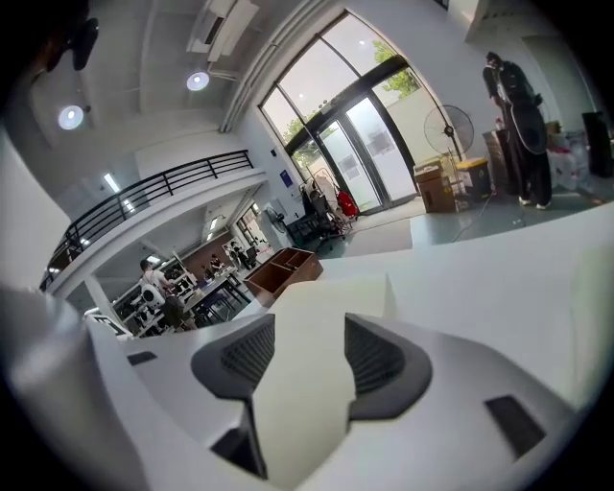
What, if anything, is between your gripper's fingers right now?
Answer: A pale, cream-coloured block-like object is between the gripper's fingers.
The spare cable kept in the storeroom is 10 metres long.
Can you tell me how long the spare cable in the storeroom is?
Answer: The spare cable in the storeroom is 10 metres long.
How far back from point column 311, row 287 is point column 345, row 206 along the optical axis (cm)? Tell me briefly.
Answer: by 278 cm
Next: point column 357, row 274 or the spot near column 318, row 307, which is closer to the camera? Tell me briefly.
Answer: The spot near column 318, row 307, I think.
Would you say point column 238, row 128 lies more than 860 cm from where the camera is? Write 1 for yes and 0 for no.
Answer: 0
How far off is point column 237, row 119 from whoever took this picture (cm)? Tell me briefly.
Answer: 360 cm, roughly.
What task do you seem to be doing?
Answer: Handling a pale object at a table
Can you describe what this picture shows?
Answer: A fisheye view from a gripper over a white table shows a brown compartmented box, with a bright high-ceilinged workspace, glass doors, a standing fan and several people beyond.
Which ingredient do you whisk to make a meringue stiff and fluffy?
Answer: Egg whites
